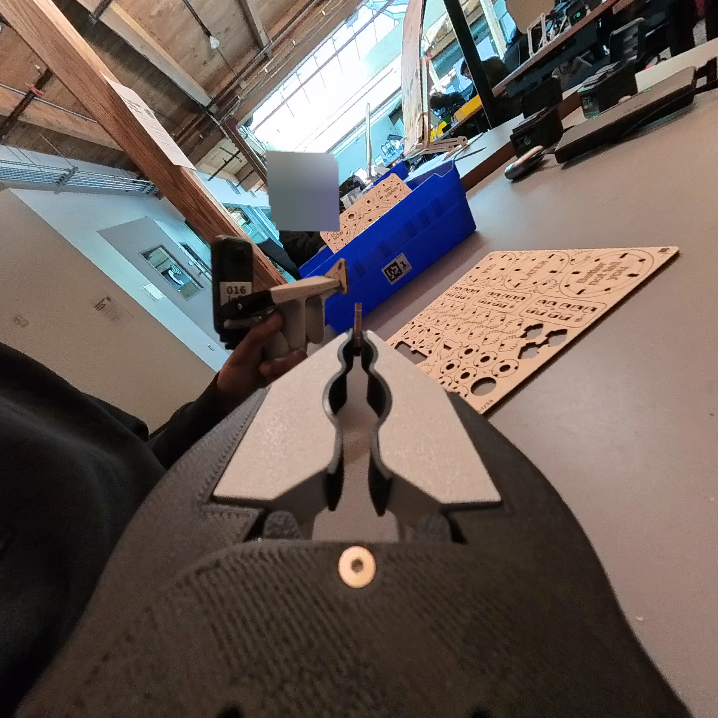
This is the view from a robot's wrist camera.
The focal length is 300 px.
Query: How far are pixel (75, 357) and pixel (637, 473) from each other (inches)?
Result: approximately 198.8 inches
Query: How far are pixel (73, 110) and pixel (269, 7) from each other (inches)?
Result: approximately 118.1 inches
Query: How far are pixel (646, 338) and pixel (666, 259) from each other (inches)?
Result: approximately 2.8 inches
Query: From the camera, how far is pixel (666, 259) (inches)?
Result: approximately 7.6 inches
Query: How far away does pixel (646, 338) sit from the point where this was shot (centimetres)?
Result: approximately 16.5 centimetres
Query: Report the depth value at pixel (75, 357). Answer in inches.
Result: approximately 145.0 inches
